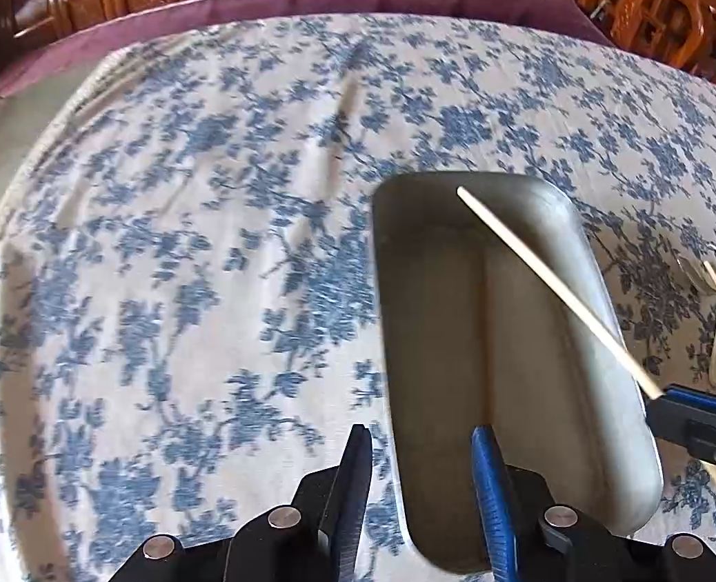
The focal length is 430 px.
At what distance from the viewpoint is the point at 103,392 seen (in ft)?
0.749

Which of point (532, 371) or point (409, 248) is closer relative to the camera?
point (532, 371)

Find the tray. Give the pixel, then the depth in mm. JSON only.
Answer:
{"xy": [397, 304], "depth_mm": 253}

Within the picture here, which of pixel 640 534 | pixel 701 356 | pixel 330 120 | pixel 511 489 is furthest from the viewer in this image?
pixel 330 120

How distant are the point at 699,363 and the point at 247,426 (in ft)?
0.992

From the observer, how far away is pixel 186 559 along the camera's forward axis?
2.72 inches

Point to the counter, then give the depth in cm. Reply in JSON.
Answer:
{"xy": [163, 276], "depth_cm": 27.2}

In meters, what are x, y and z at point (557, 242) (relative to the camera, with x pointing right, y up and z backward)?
(0.125, 0.033, -0.246)

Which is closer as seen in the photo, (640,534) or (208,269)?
(640,534)

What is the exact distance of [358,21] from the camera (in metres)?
0.489

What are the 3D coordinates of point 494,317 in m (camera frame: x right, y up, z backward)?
(0.082, -0.016, -0.247)

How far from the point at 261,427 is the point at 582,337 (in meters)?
0.192

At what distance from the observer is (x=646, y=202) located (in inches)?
12.13

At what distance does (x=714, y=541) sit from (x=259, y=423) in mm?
291

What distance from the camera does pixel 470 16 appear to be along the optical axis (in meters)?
0.758

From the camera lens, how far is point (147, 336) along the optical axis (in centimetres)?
24.8

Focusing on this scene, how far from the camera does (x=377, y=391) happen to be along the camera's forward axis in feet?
0.741

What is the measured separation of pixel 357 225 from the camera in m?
0.289

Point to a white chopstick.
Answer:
(561, 289)

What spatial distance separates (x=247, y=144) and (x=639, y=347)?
343 mm
